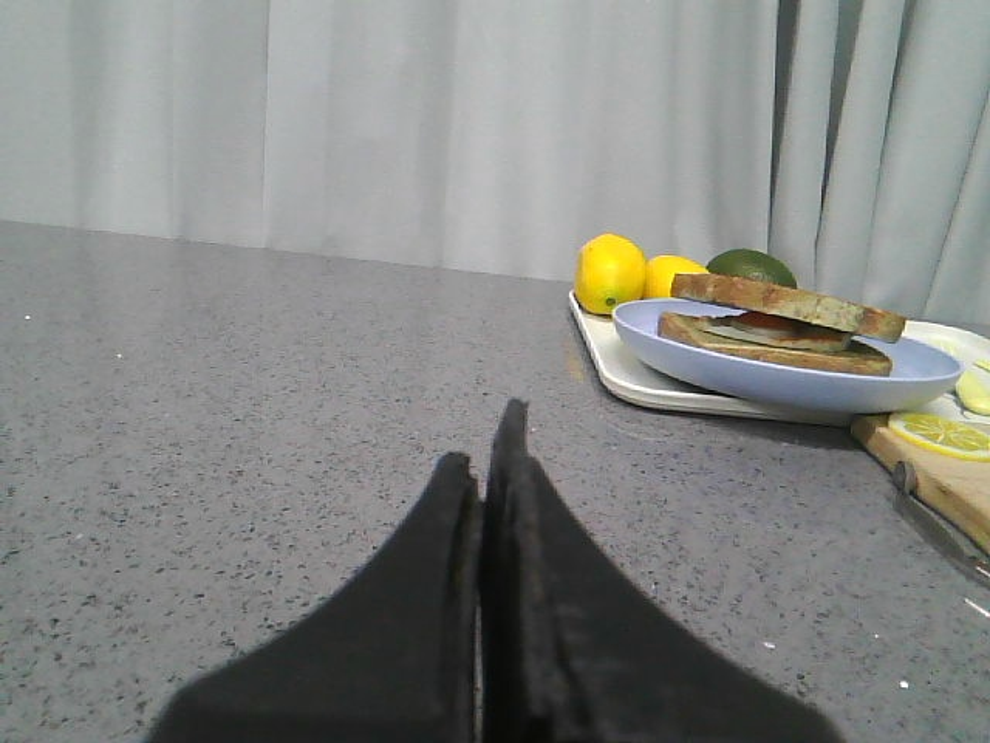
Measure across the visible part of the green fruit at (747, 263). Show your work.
Actual span ≈ 6.5 cm
Edge pixels: (715, 258), (791, 271)
Span in the image = √((791 − 715)² + (271 − 258)²) = 77 px
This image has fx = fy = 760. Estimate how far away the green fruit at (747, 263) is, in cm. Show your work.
Distance from the camera = focal length × actual span ÷ span in the image = 760 × 6.5 ÷ 77 = 64.2 cm
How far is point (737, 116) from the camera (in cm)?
74.5
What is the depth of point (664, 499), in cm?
36.3
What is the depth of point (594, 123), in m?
0.750
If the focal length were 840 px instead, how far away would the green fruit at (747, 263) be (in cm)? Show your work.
Distance from the camera = focal length × actual span ÷ span in the image = 840 × 6.5 ÷ 77 = 70.9 cm
